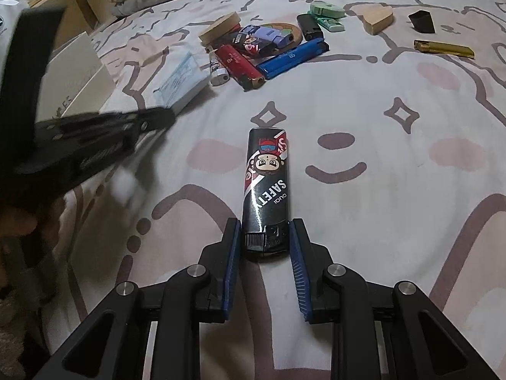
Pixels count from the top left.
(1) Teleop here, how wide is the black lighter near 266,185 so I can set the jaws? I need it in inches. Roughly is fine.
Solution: Roughly 1 inch
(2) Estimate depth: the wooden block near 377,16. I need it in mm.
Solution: Roughly 228 millimetres
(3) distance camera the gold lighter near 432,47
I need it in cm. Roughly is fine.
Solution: Roughly 18 centimetres
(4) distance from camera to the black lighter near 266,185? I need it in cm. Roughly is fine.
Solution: Roughly 13 centimetres
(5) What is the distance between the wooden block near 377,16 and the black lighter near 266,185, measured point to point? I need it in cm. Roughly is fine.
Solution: Roughly 26 centimetres
